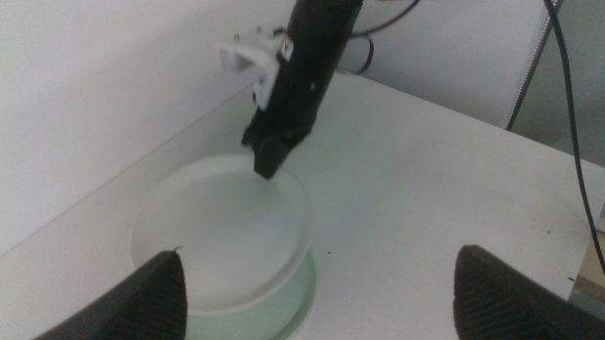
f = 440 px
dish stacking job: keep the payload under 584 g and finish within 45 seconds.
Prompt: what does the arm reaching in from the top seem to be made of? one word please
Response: plastic

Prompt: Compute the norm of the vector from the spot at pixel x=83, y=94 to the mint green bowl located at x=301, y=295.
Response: 38.6cm.

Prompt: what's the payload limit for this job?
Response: under 584 g

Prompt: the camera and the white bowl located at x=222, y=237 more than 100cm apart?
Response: No.

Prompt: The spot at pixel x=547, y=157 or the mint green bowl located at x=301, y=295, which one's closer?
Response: The mint green bowl located at x=301, y=295.

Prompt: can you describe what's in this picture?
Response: a white dish sits over a pale green one on a white surface, with a black robot arm reaching in from above and dark gripper tips at the bottom edge.

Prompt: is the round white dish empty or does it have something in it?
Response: looks empty

